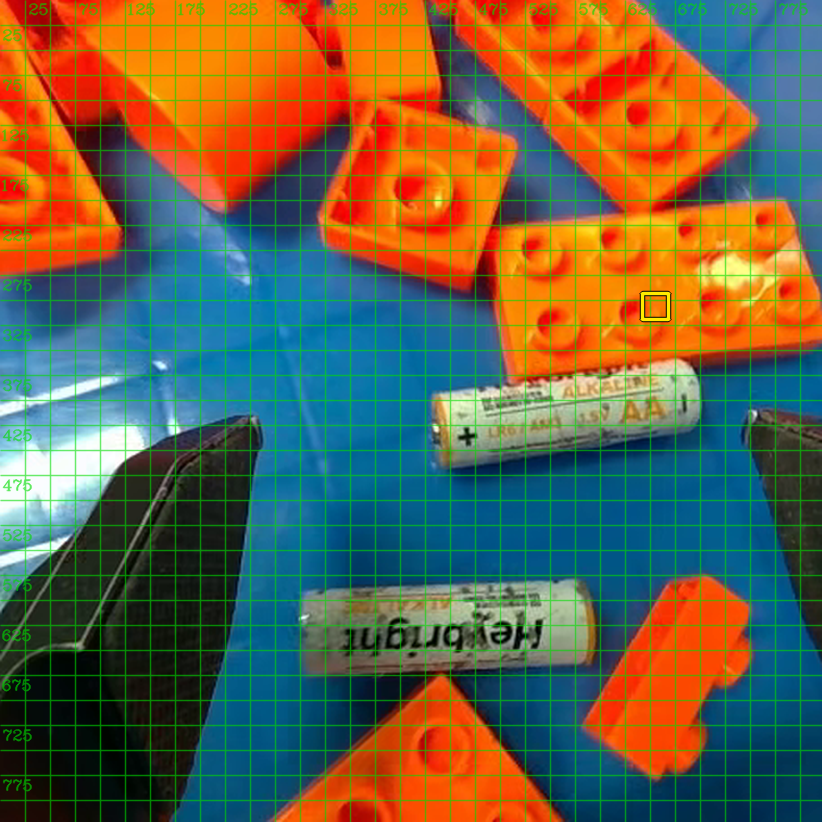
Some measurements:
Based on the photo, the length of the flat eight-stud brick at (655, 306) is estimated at 6.2 centimeters.
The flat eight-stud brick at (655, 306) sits 13.0 centimeters from the camera.
